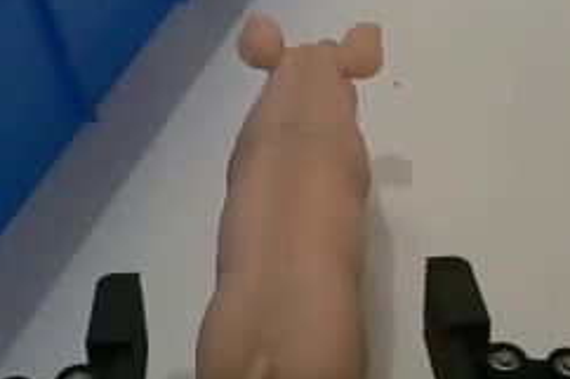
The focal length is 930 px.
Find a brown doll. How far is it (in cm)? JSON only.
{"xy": [279, 337], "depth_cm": 15.1}
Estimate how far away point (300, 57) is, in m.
0.20
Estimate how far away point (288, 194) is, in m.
0.17
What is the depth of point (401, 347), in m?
0.20
